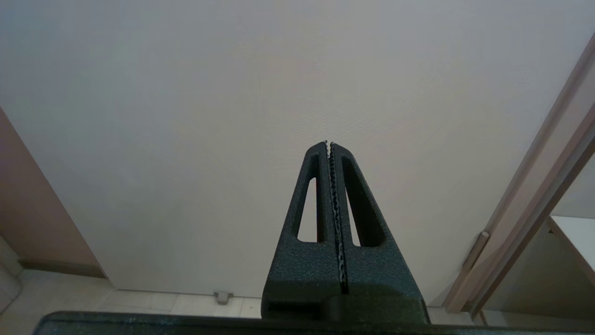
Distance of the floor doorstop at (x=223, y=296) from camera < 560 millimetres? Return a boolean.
false
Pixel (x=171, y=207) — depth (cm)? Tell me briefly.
Looking through the camera, pixel (x=171, y=207) is about 56.2 centimetres away.
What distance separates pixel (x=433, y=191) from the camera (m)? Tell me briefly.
The z-distance from the camera to pixel (x=433, y=191) is 0.487 metres.
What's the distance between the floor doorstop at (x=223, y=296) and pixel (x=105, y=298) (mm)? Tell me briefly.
Measured in 3D, the distance from the floor doorstop at (x=223, y=296) to pixel (x=105, y=298) is 327 millimetres.
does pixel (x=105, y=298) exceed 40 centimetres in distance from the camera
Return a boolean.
true
